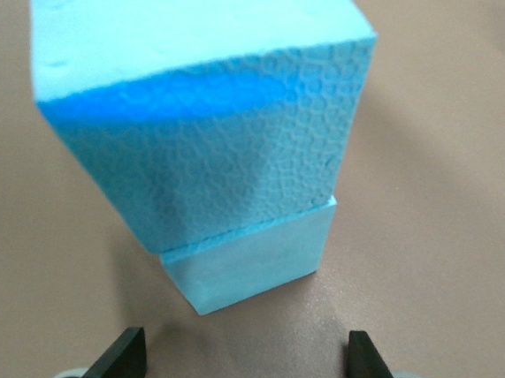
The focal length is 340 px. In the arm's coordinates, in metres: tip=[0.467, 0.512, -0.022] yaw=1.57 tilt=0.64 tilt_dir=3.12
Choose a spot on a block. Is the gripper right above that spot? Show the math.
Block: at (221, 271)
Spot straight below the gripper: (251, 337)
Error right in the image: about -0.009 m
Error up in the image: about 0.014 m
Image right, in the arm's axes = (cos(yaw), sin(yaw)) = (cos(1.57), sin(1.57)) = (0.001, 1.000)
Image up, in the arm's axes = (-sin(yaw), cos(yaw)) = (-1.000, 0.001)
Move = error right * image right + error up * image up = -0.009 * (0.001, 1.000) + 0.014 * (-1.000, 0.001) = (-0.014, -0.009) m
New position = tip + move = (0.467, 0.512) + (-0.014, -0.009) = (0.453, 0.503) m
Length of the move = sqrt((-0.014)^2 + (-0.009)^2) = 0.017 m
Lined up (within 0.02 m)? 0.017 < 0.02, so yes
